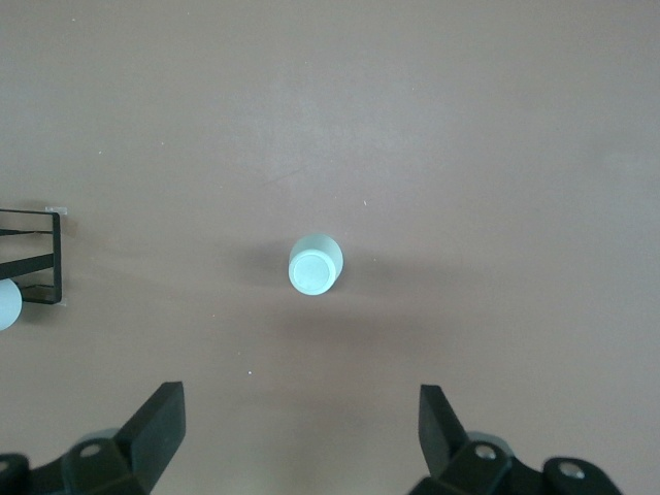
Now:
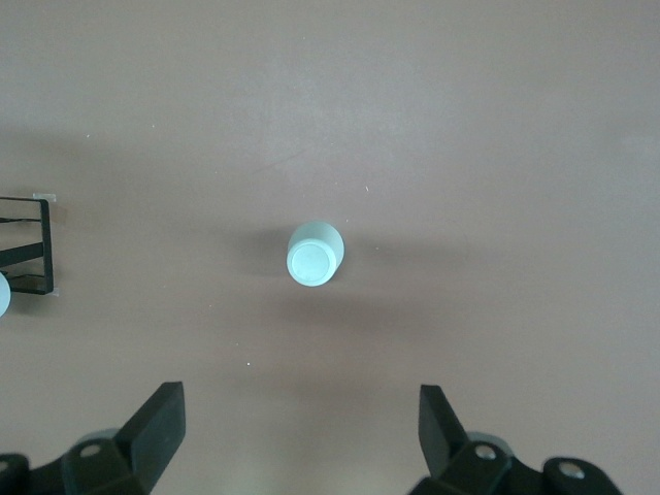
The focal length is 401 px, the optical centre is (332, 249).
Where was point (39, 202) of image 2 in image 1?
[51, 215]
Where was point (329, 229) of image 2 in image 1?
[329, 241]
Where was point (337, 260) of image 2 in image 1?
[337, 270]
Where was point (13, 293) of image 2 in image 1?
[24, 302]
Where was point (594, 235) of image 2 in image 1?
[582, 247]
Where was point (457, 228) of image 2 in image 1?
[451, 240]
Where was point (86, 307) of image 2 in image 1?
[92, 317]
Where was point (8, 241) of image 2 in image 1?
[20, 253]
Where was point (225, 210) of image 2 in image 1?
[229, 223]
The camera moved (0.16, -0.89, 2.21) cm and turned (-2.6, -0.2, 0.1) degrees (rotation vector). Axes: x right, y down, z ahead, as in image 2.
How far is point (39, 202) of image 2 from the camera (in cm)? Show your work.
In image 1: (51, 215)
Lens distortion: small
Corrected for the turn = (51, 215) rotated by (2.6, 0.2, -0.1) degrees = (52, 197)
Shift in x = 52 - 39 = 13 px
Pixels from centre = 52 - 332 = -280 px
Depth = (focal length * move right - pixels from centre * move ahead) / shift = (401 * 0.16 - (-280) * 2.21) / 13 = (64.16 - (-618.8)) / 13 = 682.96 / 13 = 52.5 cm
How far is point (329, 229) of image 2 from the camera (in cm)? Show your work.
In image 1: (329, 241)
Lens distortion: small
Corrected for the turn = (329, 241) rotated by (2.6, 0.2, -0.1) degrees = (330, 223)
Shift in y = 223 - 229 = -6 px, too small to triangulate
Depth by eye ≈ 51.1 cm
